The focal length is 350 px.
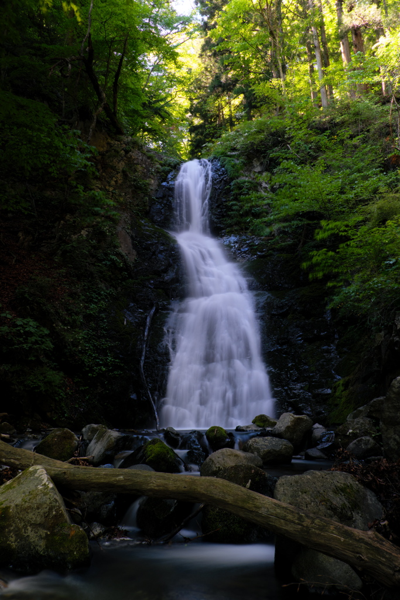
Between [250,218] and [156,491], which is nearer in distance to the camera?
[156,491]

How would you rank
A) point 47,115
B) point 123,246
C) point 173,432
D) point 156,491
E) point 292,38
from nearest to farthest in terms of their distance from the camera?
point 156,491 < point 173,432 < point 47,115 < point 123,246 < point 292,38

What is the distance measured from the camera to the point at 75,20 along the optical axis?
9531 mm

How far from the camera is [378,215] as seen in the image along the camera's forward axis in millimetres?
7613

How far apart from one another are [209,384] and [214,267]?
19.2 ft

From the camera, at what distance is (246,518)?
106 inches

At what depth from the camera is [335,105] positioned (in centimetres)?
1561

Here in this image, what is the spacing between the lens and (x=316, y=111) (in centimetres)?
1517

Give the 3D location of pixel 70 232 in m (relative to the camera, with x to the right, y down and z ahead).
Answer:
(-4.02, -2.10, 10.78)

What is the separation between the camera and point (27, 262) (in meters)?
9.24

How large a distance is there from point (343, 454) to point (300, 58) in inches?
937

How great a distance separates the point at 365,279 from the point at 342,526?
19.0 ft

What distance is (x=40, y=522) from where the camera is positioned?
117 inches

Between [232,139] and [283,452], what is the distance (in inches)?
644

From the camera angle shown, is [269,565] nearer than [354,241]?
Yes

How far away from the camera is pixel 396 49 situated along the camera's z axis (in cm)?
923

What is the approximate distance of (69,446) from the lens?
5.06m

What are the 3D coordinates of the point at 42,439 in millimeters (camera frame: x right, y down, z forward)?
(-2477, 2196, 5453)

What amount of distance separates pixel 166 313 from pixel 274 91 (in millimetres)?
11476

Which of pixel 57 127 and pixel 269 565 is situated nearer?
pixel 269 565

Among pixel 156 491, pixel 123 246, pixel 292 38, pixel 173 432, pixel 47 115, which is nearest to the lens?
pixel 156 491

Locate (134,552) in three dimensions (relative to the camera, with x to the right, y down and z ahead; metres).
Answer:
(-0.66, 2.53, 3.48)

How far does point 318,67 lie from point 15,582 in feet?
68.2
